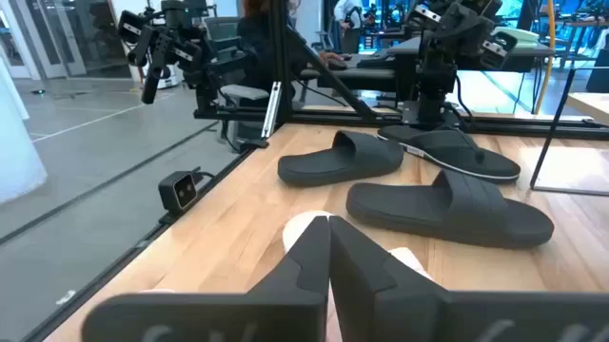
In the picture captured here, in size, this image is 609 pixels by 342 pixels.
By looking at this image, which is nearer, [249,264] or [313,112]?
[249,264]

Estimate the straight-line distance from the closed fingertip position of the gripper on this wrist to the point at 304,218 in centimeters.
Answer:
26.6

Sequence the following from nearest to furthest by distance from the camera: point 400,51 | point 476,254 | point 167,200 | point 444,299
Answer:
point 444,299
point 476,254
point 167,200
point 400,51

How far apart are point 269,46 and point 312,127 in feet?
0.776

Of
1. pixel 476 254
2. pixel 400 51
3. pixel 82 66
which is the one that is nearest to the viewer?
pixel 476 254

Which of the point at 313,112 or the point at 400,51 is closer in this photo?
the point at 313,112

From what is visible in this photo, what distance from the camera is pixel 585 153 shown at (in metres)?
0.576

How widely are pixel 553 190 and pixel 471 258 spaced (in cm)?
23.9

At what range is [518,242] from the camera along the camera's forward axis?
13.64 inches

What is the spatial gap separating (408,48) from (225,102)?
0.604 m

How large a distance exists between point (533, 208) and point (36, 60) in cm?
566.5

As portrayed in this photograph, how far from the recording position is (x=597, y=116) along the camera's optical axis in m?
0.349

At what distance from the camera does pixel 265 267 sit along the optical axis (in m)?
0.344

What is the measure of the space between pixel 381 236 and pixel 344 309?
0.317 m

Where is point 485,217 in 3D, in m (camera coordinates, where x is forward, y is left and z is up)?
(0.347, -0.207, -0.050)

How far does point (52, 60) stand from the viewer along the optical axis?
4.293 m

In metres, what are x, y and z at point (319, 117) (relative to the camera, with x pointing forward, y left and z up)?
(0.807, -0.044, 0.145)

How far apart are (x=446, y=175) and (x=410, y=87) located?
0.673m

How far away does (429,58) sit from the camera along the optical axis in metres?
0.643

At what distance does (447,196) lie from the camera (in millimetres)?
387

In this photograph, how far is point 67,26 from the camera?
168.03 inches

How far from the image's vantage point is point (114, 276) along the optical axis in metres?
0.341

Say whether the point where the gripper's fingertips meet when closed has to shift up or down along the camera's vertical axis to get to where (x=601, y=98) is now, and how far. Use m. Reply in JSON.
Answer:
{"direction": "up", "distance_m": 0.110}

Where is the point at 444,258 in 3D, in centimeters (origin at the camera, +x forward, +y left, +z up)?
(34.3, -15.9, -9.6)

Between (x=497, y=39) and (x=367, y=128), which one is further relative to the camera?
(x=367, y=128)

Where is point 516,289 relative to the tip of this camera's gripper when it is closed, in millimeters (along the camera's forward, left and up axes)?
(192, -200, -97)

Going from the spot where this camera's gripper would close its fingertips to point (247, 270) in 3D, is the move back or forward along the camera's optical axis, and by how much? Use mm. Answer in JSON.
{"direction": "forward", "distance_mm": 232}
